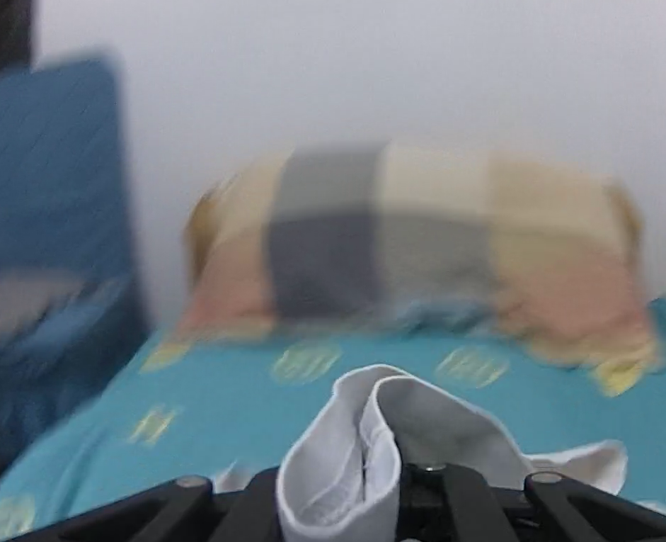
(1) Give me the depth of the point at <226, 178>. Use inches.
Solution: Approximately 42.2 inches
(2) Quick one: depth of the point at <410, 229>? Use inches.
Solution: Approximately 30.8 inches
(3) the depth at the point at <63, 222>? Use inches.
Solution: Approximately 41.7 inches
(4) Depth estimate for the point at <599, 8>, please. Use inches.
Solution: Approximately 36.0 inches
